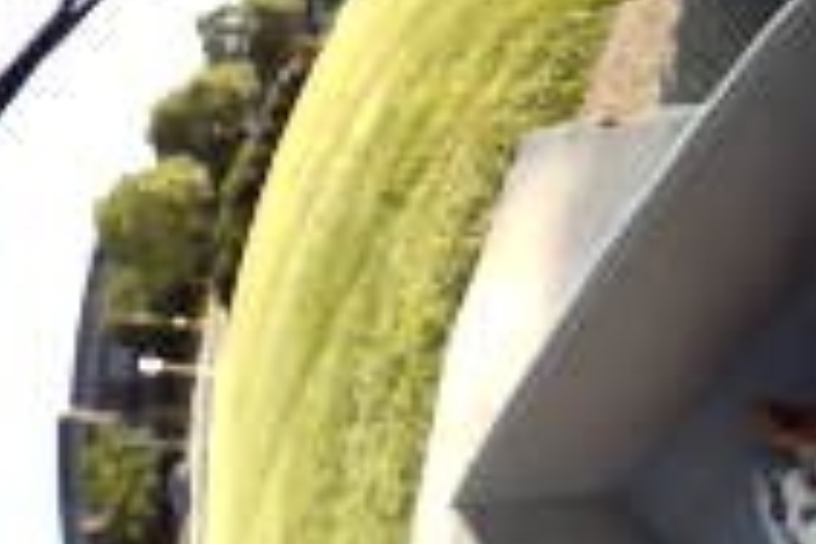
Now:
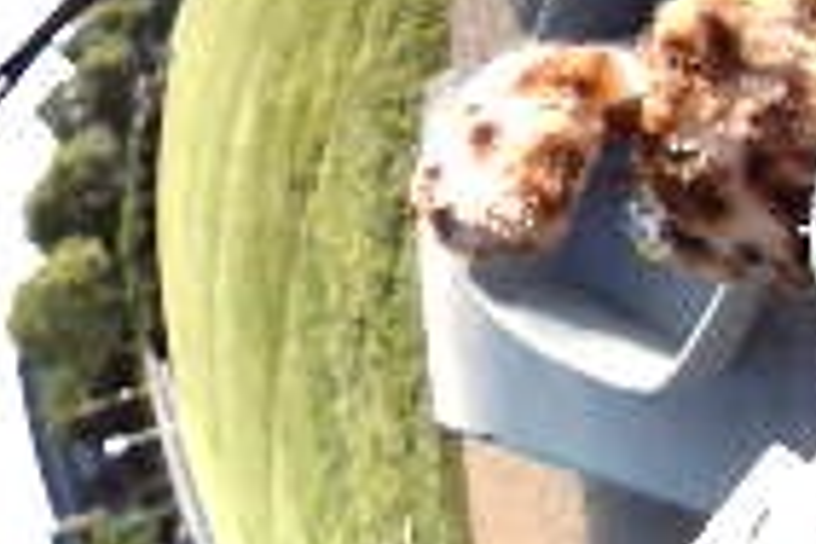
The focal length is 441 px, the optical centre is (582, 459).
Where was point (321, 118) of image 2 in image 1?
[433, 140]
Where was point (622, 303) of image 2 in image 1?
out of view
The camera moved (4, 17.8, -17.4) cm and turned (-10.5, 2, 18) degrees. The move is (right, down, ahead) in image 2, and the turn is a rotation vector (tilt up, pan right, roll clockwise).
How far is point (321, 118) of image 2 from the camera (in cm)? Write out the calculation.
Match in image 1: (433, 140)
Lens distortion: too large to triangulate
Depth: about 166.3 cm
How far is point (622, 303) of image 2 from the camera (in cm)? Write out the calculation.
Match in image 1: out of view, so can't triangulate
Depth: about 47.3 cm
